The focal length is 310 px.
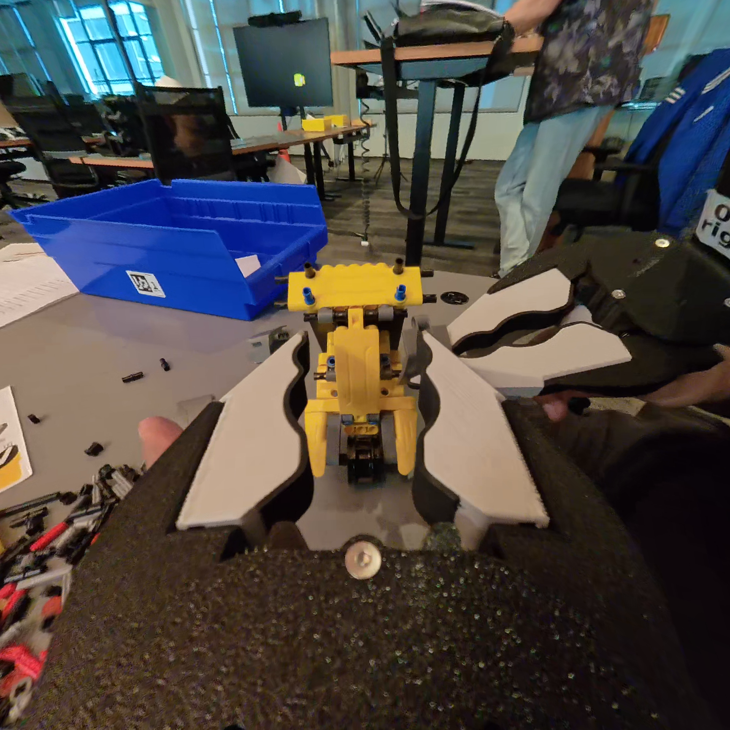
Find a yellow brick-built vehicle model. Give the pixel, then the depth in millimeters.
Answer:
[361, 379], 155 millimeters

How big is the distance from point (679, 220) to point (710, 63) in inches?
26.04

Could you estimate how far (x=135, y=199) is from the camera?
46.3cm

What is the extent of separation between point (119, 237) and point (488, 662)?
1.380 ft

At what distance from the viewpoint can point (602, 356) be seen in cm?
14.5

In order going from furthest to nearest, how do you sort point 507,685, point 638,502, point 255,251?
1. point 255,251
2. point 638,502
3. point 507,685

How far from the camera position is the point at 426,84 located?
1.200 metres

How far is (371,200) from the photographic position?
3.797m

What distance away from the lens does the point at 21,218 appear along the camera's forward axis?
0.343 meters

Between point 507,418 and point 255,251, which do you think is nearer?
point 507,418

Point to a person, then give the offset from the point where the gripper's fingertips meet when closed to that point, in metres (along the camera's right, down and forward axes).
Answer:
(553,158), offset (0.835, -0.901, 1.204)

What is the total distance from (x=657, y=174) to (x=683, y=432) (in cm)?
177.1

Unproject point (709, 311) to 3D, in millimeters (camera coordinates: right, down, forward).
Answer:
(157, -24, 140)

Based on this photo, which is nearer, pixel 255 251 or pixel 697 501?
pixel 697 501

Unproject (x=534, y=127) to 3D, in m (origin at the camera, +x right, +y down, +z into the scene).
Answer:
(0.795, -1.111, 1.435)

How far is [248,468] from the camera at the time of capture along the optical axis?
7.2 centimetres

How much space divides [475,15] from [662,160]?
1040 mm

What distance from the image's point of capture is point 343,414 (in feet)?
0.560

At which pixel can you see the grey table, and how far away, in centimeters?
[158,355], 30.6 centimeters

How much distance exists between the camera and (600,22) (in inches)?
42.23

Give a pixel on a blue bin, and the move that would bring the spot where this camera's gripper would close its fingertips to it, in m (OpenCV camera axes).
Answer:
[158, 253], offset (-0.212, -0.101, 0.162)
